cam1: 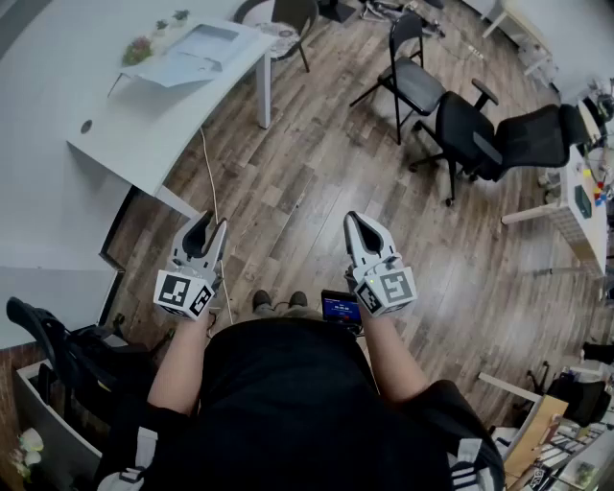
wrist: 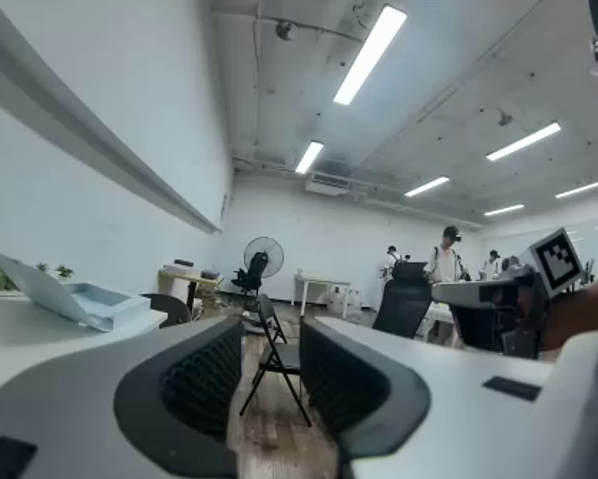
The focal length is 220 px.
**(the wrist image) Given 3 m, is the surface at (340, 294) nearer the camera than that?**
No

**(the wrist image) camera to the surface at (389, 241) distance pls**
5.68 m

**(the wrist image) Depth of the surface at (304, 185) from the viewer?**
5.36 m

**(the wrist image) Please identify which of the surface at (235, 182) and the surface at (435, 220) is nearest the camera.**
The surface at (235, 182)

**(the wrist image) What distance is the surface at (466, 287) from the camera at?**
0.23 m

